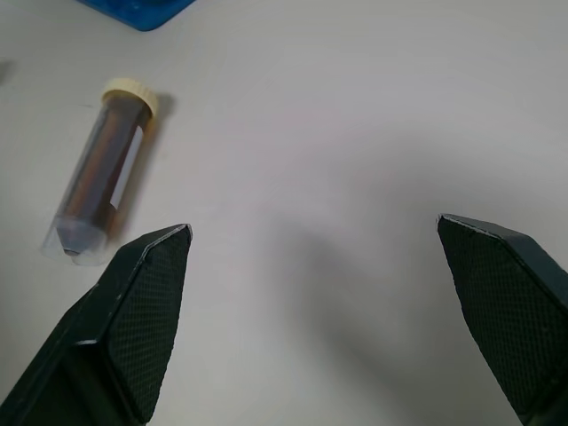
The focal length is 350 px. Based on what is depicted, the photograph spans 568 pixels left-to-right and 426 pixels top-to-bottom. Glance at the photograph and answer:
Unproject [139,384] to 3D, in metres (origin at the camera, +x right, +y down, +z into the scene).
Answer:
(-0.026, 0.032, 0.065)

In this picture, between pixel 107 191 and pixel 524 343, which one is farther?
pixel 107 191

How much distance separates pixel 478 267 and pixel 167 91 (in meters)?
0.238

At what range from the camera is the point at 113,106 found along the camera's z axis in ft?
0.698

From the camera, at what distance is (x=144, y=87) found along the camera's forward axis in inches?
8.70

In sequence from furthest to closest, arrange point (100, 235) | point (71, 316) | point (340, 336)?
point (100, 235)
point (340, 336)
point (71, 316)

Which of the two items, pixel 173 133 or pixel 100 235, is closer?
pixel 100 235

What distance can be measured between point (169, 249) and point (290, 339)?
78mm

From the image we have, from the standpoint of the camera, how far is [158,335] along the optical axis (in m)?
0.073

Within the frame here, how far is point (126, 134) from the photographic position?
20.7cm

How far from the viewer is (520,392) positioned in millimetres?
66

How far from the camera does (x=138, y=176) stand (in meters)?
0.215

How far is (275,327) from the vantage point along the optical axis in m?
0.144

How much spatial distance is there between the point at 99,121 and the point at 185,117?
0.053 meters

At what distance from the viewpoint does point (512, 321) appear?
6.8 cm

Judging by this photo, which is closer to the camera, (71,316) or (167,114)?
(71,316)

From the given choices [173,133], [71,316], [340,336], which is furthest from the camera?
[173,133]

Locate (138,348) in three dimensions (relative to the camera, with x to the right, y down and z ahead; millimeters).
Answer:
(-26, 25, 65)

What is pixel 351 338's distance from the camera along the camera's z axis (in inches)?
5.36

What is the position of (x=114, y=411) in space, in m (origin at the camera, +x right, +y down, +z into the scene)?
(-0.029, 0.035, 0.061)

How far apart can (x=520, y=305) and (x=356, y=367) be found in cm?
7.6

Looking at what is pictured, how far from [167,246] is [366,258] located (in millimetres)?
97
